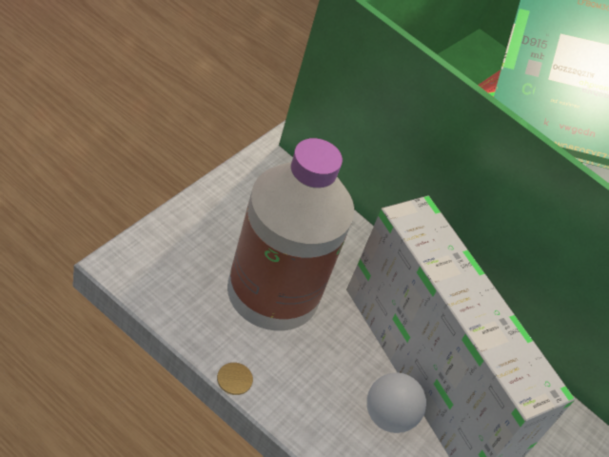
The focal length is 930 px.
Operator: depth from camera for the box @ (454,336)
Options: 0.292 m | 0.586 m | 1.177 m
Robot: 0.586 m
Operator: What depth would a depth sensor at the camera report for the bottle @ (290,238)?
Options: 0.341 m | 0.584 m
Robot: 0.584 m
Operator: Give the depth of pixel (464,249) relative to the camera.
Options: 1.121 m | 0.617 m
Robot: 0.617 m
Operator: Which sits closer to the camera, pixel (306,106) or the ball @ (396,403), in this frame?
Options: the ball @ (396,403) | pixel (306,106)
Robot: the ball @ (396,403)
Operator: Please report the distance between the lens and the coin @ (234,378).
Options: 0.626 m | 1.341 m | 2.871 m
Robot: 0.626 m
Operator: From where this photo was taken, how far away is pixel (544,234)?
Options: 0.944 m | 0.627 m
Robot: 0.627 m
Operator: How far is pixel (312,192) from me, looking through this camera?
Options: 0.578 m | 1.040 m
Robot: 0.578 m
